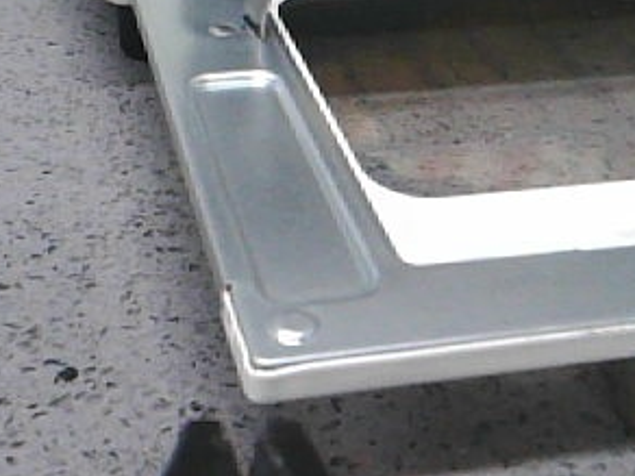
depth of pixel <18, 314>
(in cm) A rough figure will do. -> Looks like 21 centimeters.
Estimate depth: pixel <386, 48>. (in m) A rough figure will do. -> Roughly 0.32 meters.
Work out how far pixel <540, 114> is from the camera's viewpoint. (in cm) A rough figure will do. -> Estimated at 29 centimeters.
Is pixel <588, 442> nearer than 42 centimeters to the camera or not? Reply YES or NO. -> YES.
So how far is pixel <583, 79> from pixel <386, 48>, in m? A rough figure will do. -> About 0.06 meters apart.
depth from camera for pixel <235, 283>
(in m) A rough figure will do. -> 0.17 meters.
